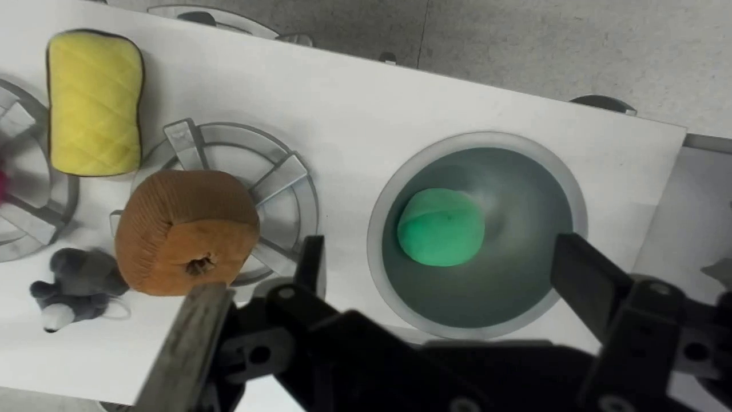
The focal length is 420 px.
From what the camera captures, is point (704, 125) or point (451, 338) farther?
point (704, 125)

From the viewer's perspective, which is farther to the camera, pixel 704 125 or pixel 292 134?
pixel 704 125

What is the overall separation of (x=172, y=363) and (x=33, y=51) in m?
0.291

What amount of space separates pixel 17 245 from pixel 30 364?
0.105 metres

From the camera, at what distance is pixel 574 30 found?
2.404 ft

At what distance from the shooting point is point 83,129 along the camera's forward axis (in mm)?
255

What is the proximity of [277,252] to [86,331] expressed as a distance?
176 millimetres

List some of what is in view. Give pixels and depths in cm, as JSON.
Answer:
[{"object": "toy", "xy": [442, 228], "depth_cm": 30.4}]

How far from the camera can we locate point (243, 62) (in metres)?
0.280

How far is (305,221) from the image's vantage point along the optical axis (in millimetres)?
299

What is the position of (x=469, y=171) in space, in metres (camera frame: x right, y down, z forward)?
(0.076, -0.027, 0.309)

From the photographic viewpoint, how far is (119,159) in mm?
268

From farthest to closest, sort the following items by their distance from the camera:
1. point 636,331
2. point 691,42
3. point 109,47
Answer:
point 691,42, point 109,47, point 636,331

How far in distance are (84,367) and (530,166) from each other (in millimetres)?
376

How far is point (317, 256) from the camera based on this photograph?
137 millimetres

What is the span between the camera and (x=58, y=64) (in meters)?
0.245

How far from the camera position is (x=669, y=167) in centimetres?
30.3

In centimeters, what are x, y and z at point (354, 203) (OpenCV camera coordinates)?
(-0.9, -0.3, 30.7)
